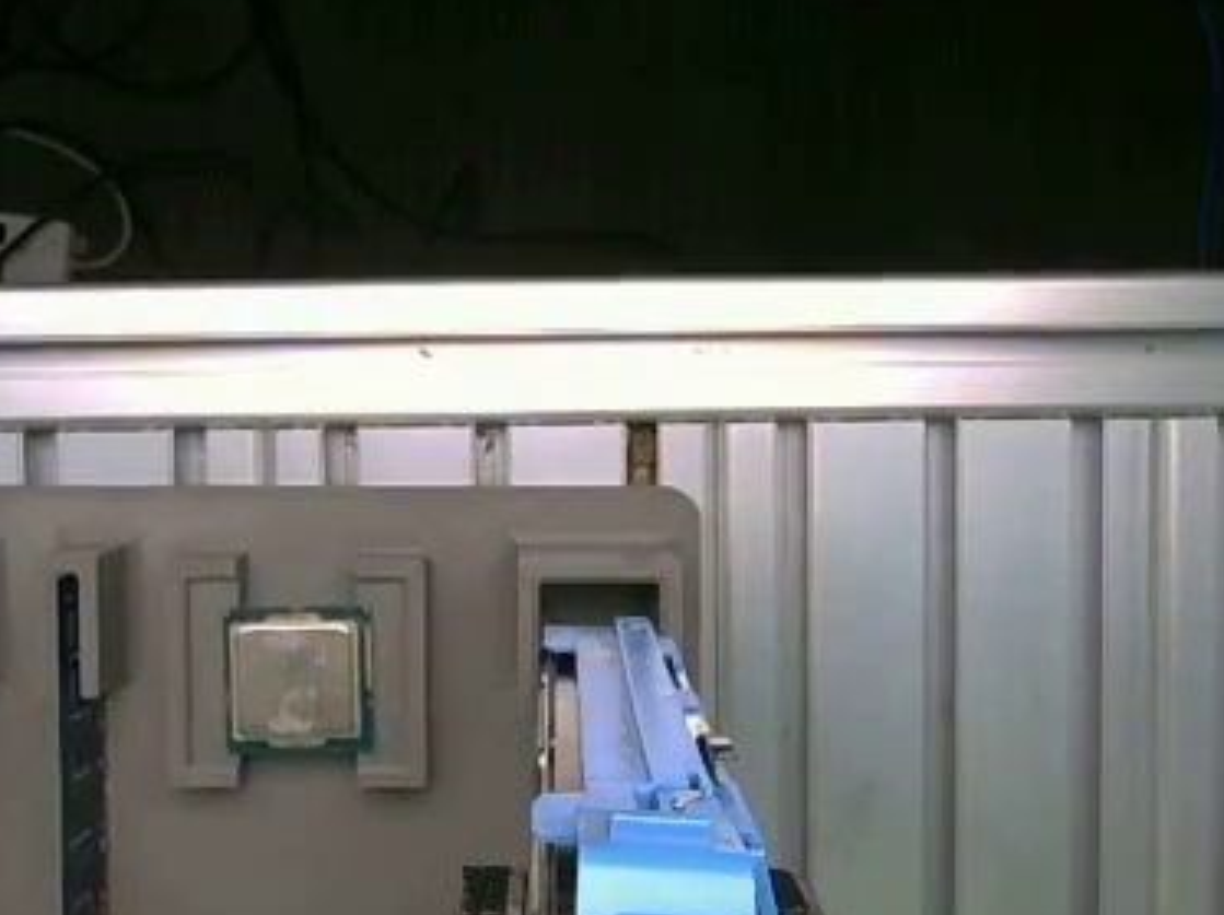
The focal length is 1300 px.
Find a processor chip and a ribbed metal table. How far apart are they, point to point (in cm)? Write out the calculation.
Processor chip: pixel (300, 683), depth: about 32.5 cm
Ribbed metal table: pixel (1160, 739), depth: about 35.1 cm
Difference across the image: about 22.9 cm
Depth difference = 35.1 - 32.5 = 2.6 cm
Total distance = sqrt(difference across the image^2 + depth difference^2) = sqrt(22.9^2 + 2.6^2) = 23.0 cm
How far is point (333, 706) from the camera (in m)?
0.326
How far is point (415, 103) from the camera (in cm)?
116.5
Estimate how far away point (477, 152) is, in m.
1.166
